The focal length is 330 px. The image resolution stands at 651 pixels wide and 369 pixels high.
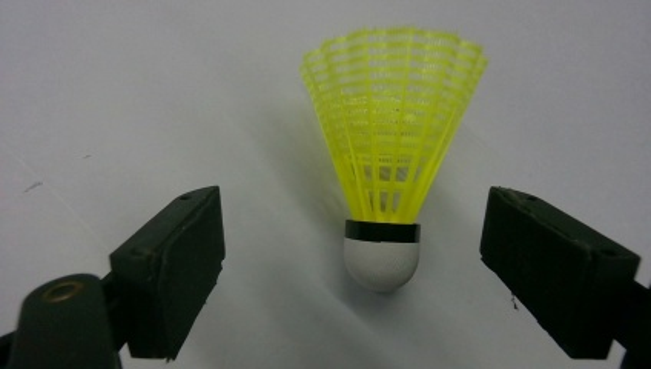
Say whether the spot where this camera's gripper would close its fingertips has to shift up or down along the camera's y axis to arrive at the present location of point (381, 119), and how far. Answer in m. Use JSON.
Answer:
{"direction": "up", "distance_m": 0.026}

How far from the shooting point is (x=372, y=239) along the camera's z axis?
0.356 feet

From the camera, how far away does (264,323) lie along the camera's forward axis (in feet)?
0.388

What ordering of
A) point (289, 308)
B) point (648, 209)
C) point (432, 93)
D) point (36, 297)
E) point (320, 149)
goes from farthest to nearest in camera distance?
1. point (648, 209)
2. point (320, 149)
3. point (289, 308)
4. point (432, 93)
5. point (36, 297)

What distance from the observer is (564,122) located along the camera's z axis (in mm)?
172

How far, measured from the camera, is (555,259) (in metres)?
0.068

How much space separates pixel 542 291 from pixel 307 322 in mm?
77

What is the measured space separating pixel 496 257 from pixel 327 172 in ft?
0.237

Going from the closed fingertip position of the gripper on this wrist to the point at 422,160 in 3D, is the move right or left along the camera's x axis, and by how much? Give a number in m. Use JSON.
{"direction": "right", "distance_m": 0.022}

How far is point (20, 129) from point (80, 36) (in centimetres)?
4.6

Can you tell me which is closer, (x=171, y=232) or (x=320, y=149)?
(x=171, y=232)

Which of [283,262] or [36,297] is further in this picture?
[283,262]

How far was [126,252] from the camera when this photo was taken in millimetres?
61

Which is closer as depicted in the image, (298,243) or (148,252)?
(148,252)

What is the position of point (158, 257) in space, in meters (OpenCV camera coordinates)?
(-0.031, 0.014, 0.061)

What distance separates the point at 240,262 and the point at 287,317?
0.026 meters

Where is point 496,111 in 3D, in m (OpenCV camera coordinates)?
(0.086, -0.036, 0.166)

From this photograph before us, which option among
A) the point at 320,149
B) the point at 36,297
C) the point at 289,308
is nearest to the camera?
the point at 36,297

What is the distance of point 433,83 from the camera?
9.7cm

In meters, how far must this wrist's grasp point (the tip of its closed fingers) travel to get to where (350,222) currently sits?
0.007

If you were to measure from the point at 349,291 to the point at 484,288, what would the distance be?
5.8 centimetres

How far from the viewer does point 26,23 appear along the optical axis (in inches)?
5.35

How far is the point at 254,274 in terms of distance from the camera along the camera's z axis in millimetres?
123

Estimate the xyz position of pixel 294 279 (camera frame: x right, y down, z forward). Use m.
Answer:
(-0.012, 0.035, 0.125)

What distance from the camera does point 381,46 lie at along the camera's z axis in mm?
95

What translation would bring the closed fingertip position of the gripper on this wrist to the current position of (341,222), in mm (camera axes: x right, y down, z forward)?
(-2, 9, 22)

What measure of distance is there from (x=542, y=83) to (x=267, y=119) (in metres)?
0.147
